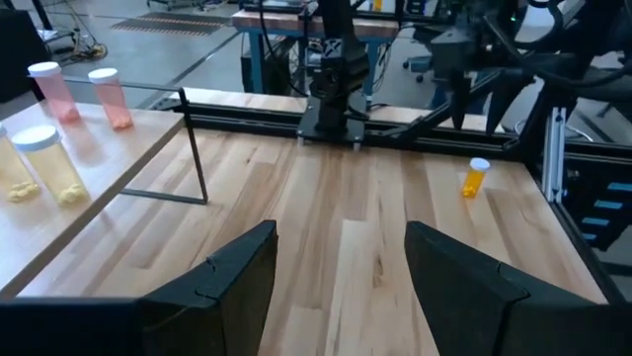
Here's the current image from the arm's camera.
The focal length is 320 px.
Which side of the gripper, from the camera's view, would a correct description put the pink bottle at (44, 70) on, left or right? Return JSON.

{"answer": "left"}

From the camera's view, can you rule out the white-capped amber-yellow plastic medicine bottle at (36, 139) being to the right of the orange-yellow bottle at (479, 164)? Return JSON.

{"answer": "yes"}

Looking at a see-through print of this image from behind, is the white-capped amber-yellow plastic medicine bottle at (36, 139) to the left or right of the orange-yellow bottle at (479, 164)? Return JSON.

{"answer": "right"}

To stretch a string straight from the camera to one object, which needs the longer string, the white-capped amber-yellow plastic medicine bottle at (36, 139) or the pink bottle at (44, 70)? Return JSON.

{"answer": "the pink bottle"}

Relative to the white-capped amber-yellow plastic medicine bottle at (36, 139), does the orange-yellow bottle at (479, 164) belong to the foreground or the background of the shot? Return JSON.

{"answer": "the background"}

